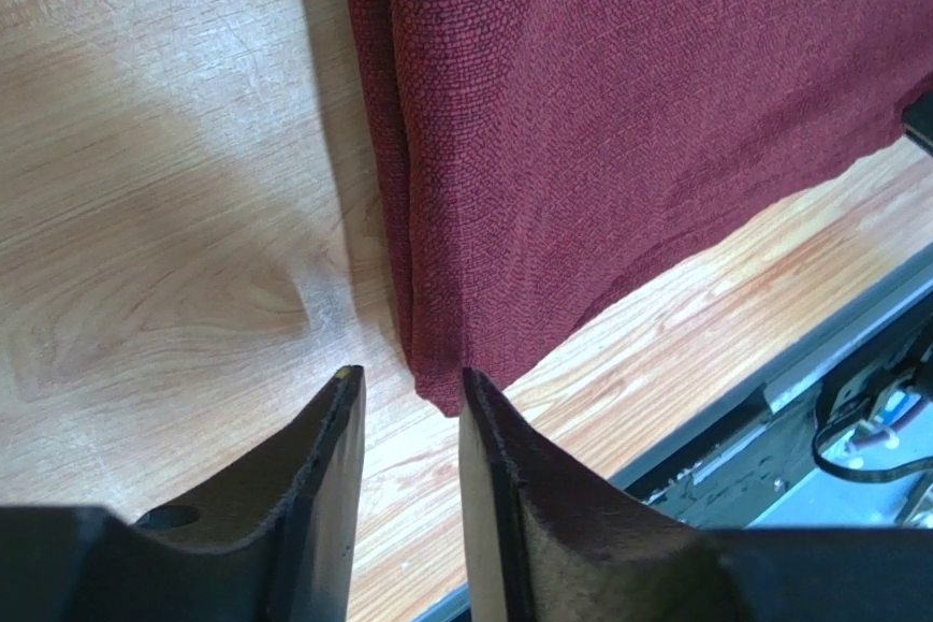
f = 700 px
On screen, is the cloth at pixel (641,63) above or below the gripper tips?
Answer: In the frame, the cloth at pixel (641,63) is above the gripper tips.
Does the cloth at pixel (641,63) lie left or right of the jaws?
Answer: Going by the photo, right.
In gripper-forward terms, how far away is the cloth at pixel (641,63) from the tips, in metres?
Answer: About 0.063m along the axis.
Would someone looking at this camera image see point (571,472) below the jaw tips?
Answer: Yes.
